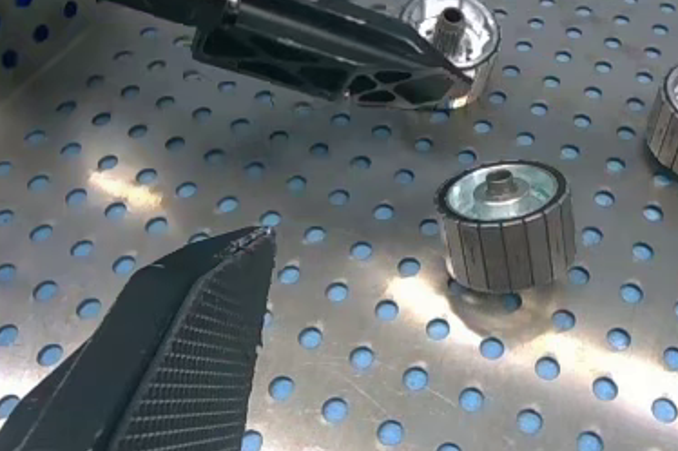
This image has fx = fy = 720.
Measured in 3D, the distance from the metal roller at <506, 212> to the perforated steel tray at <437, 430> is 0.06 m.
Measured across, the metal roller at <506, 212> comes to 0.03 m.
